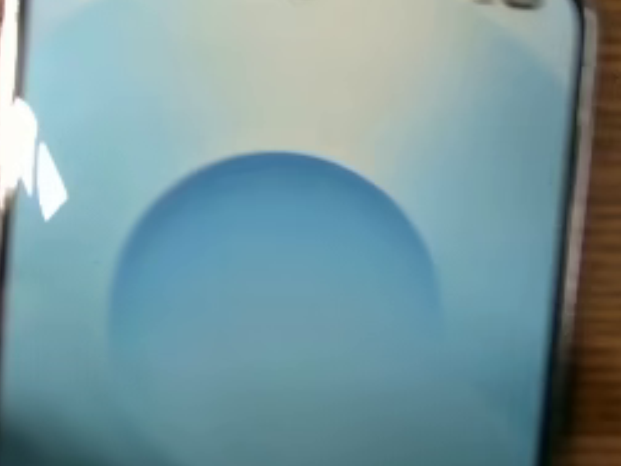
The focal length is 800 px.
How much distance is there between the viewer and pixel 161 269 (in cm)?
10.6

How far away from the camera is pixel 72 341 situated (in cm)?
10.7

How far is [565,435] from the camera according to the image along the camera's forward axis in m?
0.109

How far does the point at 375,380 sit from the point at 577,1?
5.6 cm

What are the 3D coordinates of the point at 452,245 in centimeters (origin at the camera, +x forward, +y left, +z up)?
(10.5, -1.8, -0.1)

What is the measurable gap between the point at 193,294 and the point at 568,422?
0.053 metres

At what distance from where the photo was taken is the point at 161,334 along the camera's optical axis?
0.350ft

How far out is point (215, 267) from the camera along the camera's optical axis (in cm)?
10.5

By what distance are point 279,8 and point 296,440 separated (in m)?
0.056

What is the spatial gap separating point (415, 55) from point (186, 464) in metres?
0.061

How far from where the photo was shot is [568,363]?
108 millimetres

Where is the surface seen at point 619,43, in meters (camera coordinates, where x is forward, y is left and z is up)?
(0.103, -0.041, 0.025)

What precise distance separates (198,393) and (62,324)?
0.020 m

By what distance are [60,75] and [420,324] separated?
0.057 meters

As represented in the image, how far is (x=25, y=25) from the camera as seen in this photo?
0.103 m

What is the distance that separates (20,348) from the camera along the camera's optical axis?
0.353 feet

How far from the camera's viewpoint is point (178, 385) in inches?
4.23

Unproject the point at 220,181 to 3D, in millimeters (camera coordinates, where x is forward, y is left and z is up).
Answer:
(103, 12, 7)
